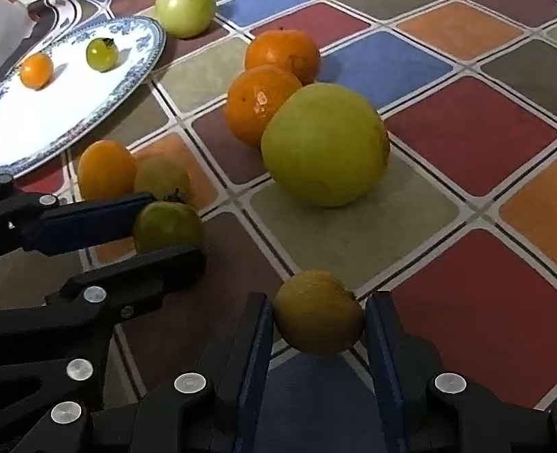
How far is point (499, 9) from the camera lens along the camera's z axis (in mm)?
250

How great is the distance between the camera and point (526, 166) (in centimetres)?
16.7

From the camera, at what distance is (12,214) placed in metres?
0.134

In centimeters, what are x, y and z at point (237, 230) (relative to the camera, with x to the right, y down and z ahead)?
(-1.8, 0.2, 18.3)

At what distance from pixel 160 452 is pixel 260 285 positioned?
0.105 metres

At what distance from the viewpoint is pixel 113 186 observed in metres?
0.191

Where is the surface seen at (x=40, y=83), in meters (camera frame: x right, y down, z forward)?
(-0.216, -0.121, 0.317)

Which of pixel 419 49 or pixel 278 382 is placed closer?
pixel 278 382

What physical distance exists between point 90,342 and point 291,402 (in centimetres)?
6.9

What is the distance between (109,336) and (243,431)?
0.055m

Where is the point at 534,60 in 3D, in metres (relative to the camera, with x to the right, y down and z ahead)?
(0.156, -0.100, 0.208)

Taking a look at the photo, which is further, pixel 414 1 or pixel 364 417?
pixel 414 1

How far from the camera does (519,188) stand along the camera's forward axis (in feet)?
0.528

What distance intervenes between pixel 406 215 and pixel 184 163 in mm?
117

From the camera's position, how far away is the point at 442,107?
200mm

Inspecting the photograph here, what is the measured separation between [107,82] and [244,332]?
263mm

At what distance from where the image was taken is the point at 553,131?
0.174m

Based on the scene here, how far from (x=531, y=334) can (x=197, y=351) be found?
122 mm

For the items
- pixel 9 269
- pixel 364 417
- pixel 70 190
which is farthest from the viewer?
pixel 70 190

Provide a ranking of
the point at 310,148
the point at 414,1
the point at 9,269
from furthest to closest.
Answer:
the point at 414,1 > the point at 9,269 > the point at 310,148

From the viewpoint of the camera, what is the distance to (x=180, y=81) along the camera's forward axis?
0.883ft

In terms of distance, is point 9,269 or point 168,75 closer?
point 9,269

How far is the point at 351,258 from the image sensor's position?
0.163m
